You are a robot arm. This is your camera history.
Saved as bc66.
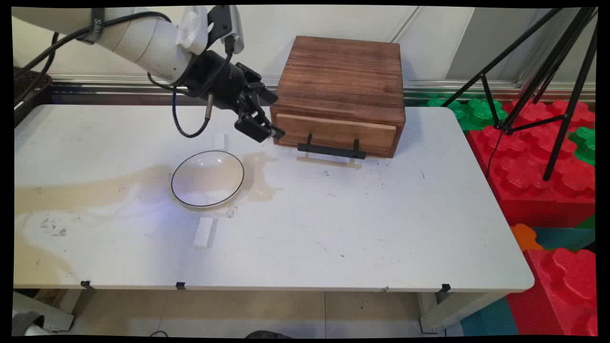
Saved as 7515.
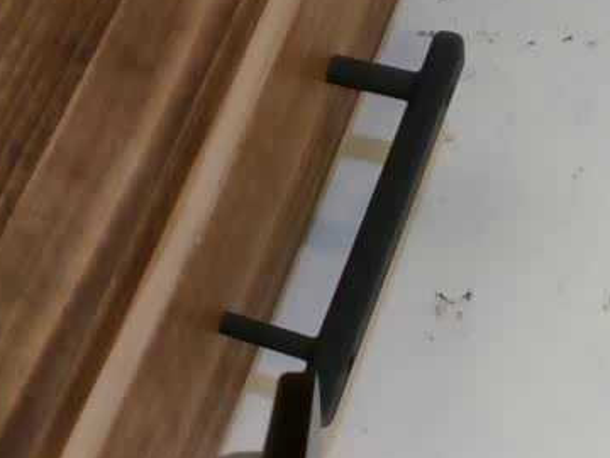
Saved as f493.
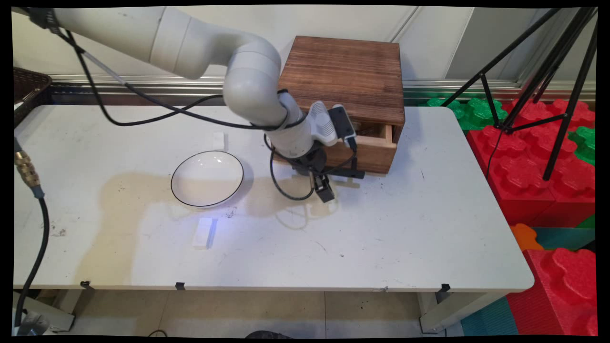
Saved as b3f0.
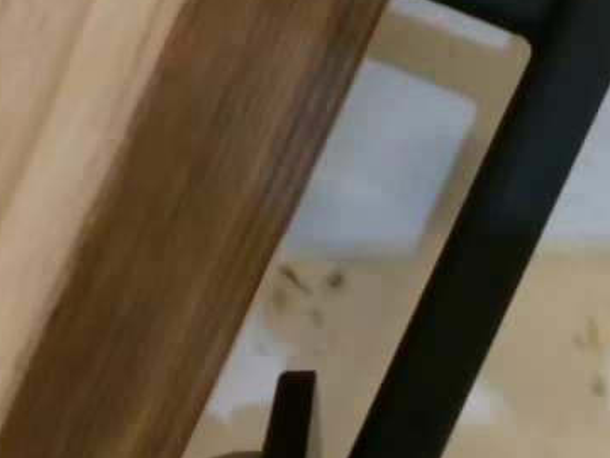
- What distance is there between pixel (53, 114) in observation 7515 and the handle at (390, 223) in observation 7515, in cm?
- About 14 cm
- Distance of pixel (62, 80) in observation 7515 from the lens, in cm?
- About 39 cm
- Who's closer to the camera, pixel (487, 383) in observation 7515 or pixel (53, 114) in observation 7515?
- Pixel (53, 114) in observation 7515
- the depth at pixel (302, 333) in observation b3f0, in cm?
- About 26 cm
